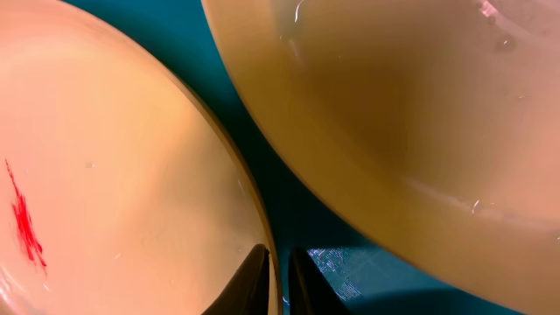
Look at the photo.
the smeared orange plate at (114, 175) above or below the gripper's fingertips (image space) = above
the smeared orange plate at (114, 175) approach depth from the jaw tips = 2.8 centimeters
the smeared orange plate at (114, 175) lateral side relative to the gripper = left
